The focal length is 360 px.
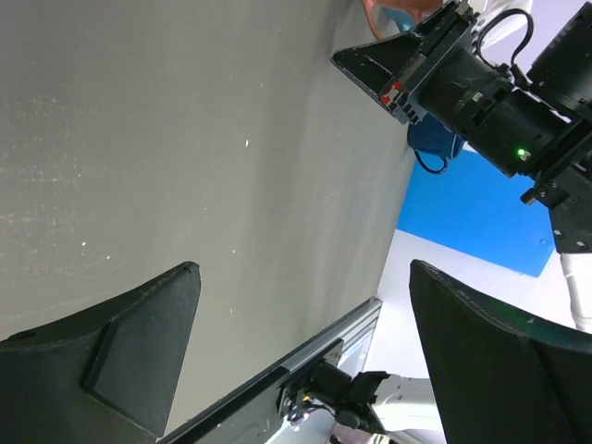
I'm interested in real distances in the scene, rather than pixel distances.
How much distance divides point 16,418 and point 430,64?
32.2 cm

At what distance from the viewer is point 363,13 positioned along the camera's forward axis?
1.335 ft

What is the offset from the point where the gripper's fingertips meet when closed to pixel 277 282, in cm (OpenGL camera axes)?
(-2.9, -5.5, -30.0)

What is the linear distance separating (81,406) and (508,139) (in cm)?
30.7

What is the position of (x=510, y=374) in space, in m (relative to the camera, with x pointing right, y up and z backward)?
(0.043, -0.031, -0.073)

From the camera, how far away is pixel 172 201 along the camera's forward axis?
27.7 centimetres

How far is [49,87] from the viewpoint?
18.8 cm

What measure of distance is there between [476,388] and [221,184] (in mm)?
263

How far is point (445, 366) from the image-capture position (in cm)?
10.8

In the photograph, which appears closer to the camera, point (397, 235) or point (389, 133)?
point (389, 133)

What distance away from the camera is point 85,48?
195 mm

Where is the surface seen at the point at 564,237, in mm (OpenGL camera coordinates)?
(203, -11, -275)

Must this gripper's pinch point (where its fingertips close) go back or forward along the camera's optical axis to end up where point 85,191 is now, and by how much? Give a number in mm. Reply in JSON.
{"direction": "forward", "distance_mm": 71}

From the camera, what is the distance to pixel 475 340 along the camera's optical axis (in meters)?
0.088

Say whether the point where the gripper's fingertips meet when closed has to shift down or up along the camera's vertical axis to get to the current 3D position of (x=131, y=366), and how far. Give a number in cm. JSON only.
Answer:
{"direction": "down", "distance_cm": 1.9}

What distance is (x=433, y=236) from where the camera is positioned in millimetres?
762

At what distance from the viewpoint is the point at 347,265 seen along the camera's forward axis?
0.621m

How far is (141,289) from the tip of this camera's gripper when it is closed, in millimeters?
63

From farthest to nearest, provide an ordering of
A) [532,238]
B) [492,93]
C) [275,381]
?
[532,238], [275,381], [492,93]

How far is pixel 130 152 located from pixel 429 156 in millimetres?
592

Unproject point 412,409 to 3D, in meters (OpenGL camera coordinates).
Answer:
(0.153, -0.257, -0.493)

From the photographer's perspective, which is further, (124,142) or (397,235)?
(397,235)

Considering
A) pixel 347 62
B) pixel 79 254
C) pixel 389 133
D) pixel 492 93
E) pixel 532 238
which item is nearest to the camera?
pixel 79 254

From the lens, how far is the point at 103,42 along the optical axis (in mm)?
201

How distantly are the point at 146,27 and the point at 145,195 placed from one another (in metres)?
0.108

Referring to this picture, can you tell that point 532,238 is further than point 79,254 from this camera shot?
Yes

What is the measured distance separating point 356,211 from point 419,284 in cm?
44.8
